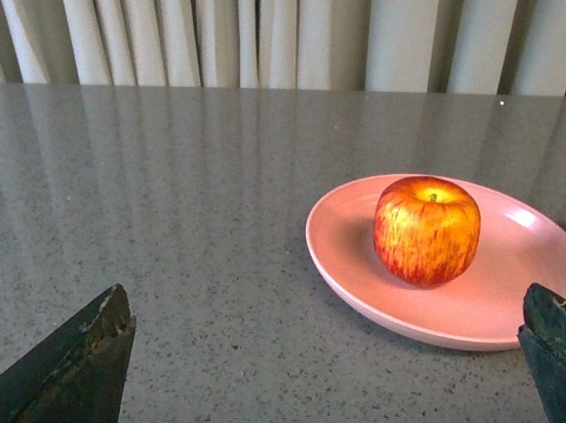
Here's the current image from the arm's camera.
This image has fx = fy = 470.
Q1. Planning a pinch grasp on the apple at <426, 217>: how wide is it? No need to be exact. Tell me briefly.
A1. Probably around 3 in.

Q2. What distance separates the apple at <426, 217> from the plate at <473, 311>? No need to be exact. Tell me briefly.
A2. Best guess: 3 in.

